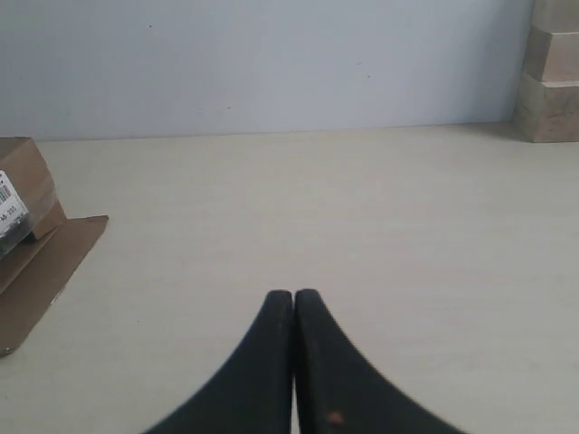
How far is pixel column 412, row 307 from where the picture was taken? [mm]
363mm
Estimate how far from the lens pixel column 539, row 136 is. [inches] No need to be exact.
24in
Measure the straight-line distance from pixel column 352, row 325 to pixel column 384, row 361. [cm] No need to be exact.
4cm
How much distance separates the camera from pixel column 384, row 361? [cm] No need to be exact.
32cm
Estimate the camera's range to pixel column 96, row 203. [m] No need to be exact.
0.53m
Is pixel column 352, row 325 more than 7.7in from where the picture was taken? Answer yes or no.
yes
